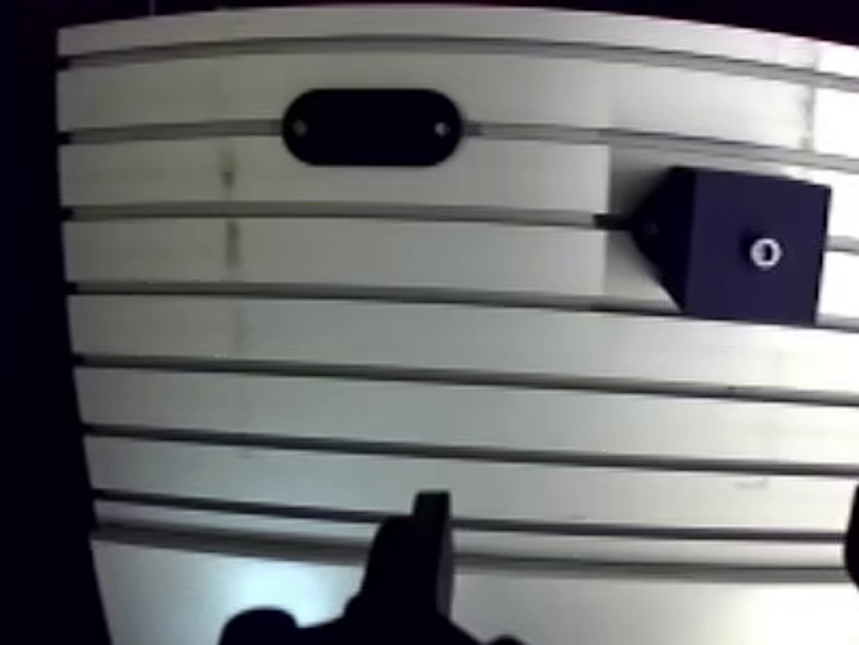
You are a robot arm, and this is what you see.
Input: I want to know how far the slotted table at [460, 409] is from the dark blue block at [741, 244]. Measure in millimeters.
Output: 203 mm
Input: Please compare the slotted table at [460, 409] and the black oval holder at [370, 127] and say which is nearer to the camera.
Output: the black oval holder
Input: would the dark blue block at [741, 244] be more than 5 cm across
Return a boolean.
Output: true
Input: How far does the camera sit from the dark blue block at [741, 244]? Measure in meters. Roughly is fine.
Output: 0.40 m
